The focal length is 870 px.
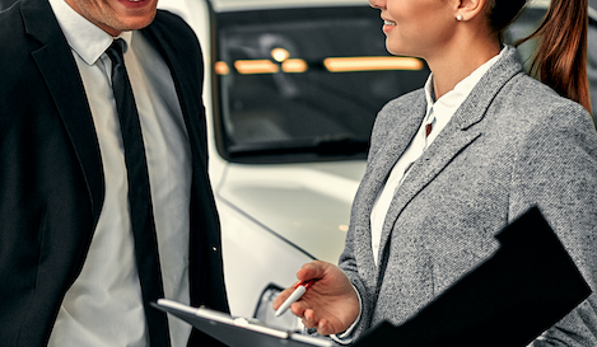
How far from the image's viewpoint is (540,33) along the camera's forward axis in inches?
48.7

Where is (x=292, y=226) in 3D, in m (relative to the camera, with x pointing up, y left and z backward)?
(-0.12, 0.01, -1.94)

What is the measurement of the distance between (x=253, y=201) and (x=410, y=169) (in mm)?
1060

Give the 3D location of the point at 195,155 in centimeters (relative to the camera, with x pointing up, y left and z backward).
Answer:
(3, 16, -138)

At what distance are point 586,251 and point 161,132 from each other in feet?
2.20

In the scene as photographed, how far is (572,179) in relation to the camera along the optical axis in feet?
3.36

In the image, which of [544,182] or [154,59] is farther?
[154,59]

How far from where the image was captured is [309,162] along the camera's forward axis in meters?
2.54

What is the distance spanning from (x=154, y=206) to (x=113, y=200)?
10 centimetres

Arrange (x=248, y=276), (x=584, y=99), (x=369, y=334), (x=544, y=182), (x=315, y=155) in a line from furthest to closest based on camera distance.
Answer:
(x=315, y=155) > (x=248, y=276) > (x=584, y=99) > (x=544, y=182) > (x=369, y=334)

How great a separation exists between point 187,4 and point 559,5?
1.90 meters

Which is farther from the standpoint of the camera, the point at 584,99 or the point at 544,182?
the point at 584,99

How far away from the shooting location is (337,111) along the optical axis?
9.15 ft

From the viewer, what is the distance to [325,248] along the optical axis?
1.78 m

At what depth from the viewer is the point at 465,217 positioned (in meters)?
1.08

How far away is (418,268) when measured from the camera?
44.2 inches

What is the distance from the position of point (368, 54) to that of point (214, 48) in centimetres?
53

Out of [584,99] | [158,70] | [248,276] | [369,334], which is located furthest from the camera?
[248,276]

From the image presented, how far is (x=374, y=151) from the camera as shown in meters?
1.42

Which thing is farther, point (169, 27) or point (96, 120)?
point (169, 27)

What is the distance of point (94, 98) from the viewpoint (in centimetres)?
127

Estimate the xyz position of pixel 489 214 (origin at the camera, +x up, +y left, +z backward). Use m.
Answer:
(-0.05, -0.23, -1.07)

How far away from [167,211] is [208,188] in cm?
8
